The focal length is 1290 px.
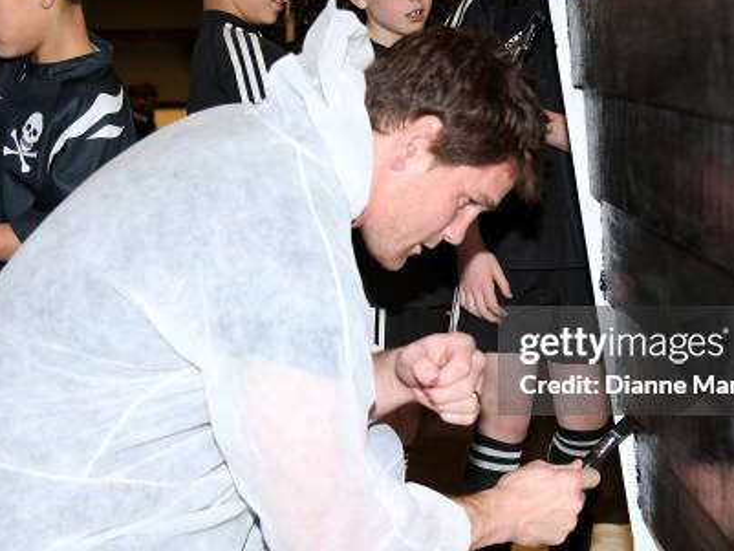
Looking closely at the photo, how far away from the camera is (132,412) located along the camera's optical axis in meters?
1.26

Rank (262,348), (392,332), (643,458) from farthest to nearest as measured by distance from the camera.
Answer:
(392,332), (643,458), (262,348)

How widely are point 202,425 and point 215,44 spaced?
3.78ft

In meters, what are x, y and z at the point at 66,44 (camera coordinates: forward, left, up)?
(2.19, 0.51, 0.39)

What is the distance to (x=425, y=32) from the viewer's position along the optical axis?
4.49 feet

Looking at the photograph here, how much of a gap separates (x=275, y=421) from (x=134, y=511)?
25cm

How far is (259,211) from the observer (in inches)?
47.3

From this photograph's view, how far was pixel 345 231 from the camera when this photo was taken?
4.09 ft

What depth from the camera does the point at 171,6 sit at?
9722 mm

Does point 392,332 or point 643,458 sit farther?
point 392,332

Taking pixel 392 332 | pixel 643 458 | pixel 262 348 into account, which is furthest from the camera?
pixel 392 332

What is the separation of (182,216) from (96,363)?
164mm

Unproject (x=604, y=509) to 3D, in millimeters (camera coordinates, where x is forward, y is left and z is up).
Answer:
(3194, -590, -581)

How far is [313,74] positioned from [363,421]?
1.18 feet

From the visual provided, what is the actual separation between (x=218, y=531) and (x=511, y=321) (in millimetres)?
1052

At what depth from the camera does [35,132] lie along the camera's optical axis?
6.94 ft

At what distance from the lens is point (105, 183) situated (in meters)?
1.29

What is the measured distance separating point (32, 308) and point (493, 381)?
1.35 metres

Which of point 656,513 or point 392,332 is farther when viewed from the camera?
point 392,332

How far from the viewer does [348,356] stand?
119cm

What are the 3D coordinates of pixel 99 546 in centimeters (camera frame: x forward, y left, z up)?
(131, 27, -27)

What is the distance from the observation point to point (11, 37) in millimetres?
2164

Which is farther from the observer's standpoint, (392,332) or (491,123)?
(392,332)
